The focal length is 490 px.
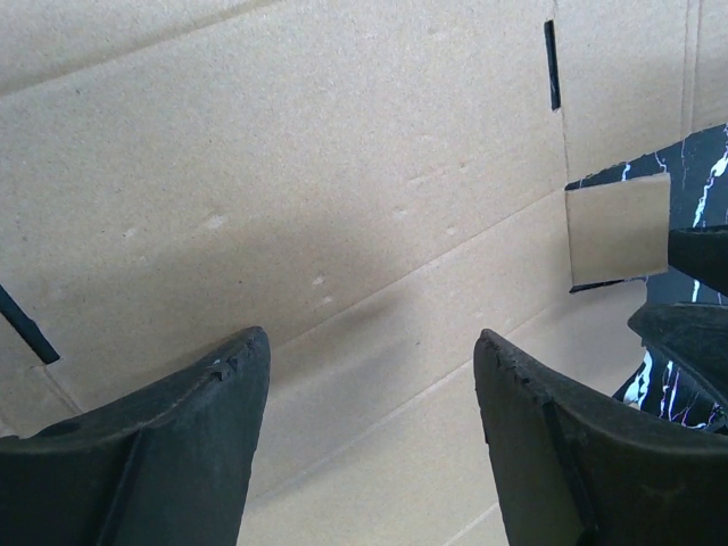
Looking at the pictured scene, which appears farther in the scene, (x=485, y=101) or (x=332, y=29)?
(x=485, y=101)

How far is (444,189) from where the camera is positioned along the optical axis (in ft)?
0.533

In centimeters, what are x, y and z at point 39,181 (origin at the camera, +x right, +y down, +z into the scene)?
(-7.3, -2.0, 11.1)

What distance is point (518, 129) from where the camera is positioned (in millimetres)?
168

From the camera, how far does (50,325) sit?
122 mm

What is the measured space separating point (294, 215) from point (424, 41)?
63 mm

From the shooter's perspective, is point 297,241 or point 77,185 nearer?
point 77,185

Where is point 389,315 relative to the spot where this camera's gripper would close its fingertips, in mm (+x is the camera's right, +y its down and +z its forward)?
(7, -4, 21)

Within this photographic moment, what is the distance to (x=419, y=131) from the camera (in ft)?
0.494

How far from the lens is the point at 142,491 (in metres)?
0.069

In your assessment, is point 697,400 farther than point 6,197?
Yes

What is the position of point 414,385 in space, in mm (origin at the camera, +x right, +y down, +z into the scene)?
(20, 43, 188)

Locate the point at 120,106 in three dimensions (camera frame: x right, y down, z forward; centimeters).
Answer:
(-5.6, -3.8, 11.3)

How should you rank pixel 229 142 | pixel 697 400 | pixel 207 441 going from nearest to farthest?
pixel 207 441, pixel 229 142, pixel 697 400

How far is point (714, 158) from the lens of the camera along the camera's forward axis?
0.232 m

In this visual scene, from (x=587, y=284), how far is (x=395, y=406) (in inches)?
4.11

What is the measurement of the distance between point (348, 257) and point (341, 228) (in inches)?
0.40

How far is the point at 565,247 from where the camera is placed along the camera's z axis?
20.1cm

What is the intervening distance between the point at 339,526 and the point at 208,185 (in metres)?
0.144

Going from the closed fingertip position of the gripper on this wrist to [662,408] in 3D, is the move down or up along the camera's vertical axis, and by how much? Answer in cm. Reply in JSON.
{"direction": "down", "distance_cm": 6.5}

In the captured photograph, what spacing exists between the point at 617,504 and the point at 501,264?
0.435 ft

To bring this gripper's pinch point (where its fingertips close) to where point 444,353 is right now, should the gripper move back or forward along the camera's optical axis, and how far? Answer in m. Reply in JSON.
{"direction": "forward", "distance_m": 0.040}

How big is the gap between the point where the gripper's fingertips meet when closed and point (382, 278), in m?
0.023

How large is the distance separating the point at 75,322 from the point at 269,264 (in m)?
0.051

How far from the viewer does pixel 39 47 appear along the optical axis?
0.103 metres

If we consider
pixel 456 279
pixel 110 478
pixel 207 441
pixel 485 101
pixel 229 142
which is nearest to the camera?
pixel 110 478

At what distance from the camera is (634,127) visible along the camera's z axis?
197mm
